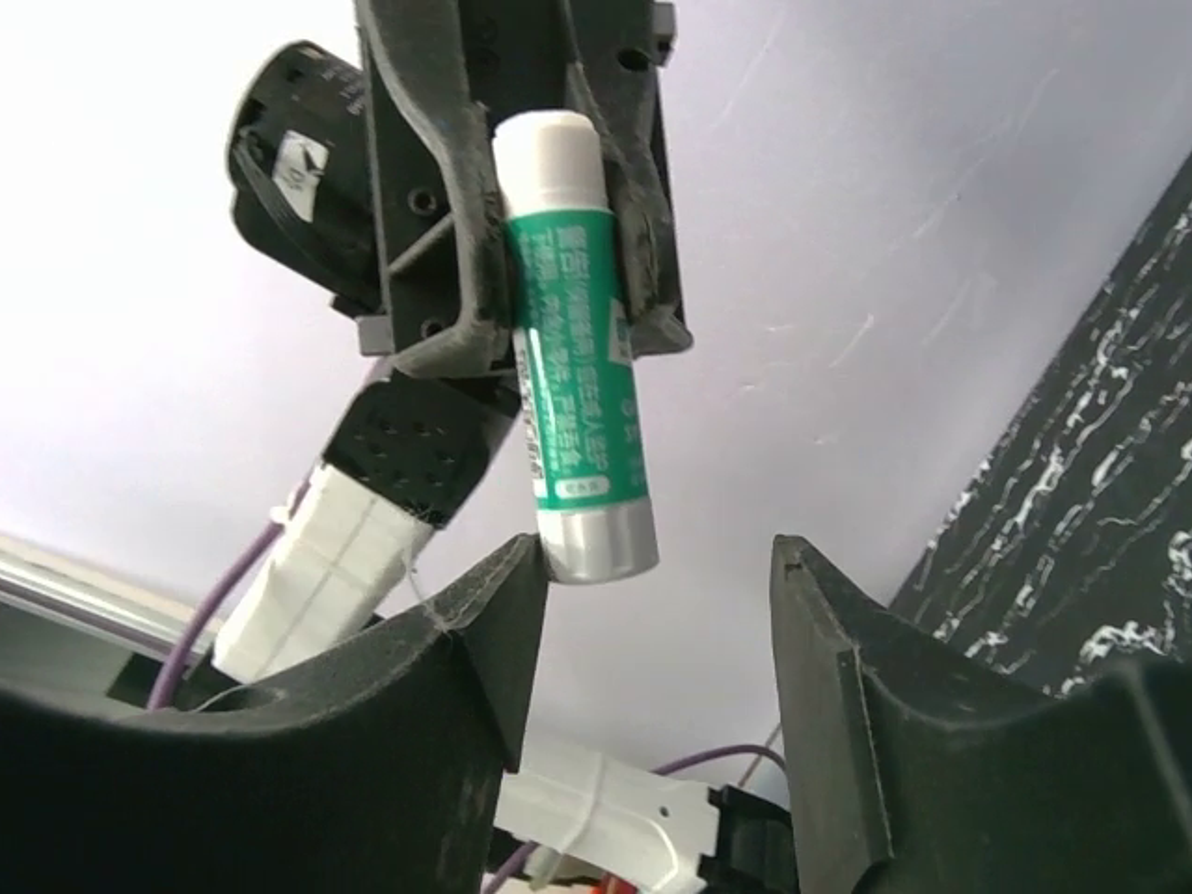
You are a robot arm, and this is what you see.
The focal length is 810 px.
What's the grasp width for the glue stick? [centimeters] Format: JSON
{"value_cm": 1.8}

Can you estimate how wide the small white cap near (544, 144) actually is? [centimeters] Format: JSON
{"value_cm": 1.6}

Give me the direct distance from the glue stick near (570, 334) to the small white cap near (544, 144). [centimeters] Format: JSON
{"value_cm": 3.0}

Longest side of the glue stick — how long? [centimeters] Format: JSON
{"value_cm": 7.4}

